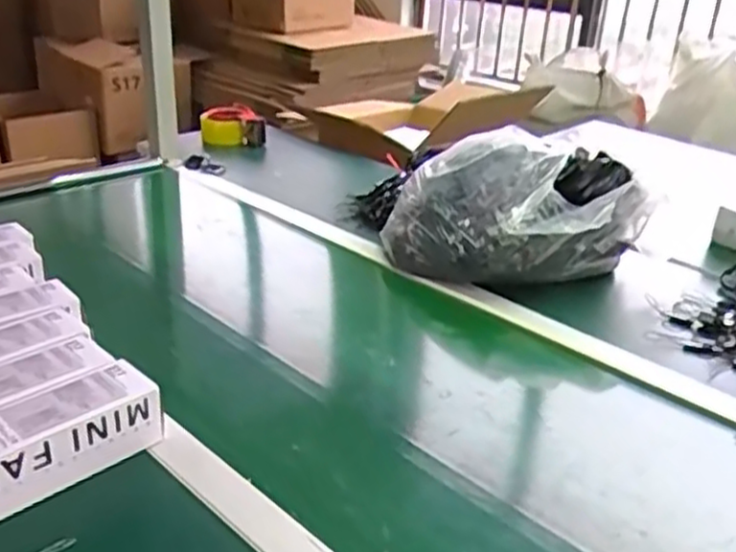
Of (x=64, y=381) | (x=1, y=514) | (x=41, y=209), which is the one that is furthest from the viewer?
(x=41, y=209)

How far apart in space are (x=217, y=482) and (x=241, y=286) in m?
1.313

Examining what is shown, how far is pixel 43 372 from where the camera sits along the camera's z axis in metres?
0.668

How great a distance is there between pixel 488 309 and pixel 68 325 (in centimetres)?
47.1

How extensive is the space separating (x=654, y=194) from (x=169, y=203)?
88.5cm

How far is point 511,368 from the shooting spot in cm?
98.4

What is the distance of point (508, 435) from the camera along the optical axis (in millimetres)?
710

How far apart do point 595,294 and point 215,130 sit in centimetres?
85.7

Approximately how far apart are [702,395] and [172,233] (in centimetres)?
106.1

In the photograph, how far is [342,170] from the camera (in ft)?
5.142

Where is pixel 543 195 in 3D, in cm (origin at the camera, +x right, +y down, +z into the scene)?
(22.0, -10.0, 93.9)

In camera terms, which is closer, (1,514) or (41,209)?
(1,514)

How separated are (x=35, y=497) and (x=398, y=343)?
23.86 inches

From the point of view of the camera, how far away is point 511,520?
61.1 centimetres

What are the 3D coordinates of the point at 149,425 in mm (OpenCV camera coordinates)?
(-193, 131, 661)

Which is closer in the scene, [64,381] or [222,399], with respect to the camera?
[64,381]

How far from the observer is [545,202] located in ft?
3.037

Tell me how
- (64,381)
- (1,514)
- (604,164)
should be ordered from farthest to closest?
(604,164) > (64,381) > (1,514)

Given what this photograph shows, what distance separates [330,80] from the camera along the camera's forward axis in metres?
2.730

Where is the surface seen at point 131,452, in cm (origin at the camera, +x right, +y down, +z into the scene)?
(-20.7, 15.5, 65.6)

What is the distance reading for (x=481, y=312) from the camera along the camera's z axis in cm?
93.8

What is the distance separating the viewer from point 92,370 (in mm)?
667
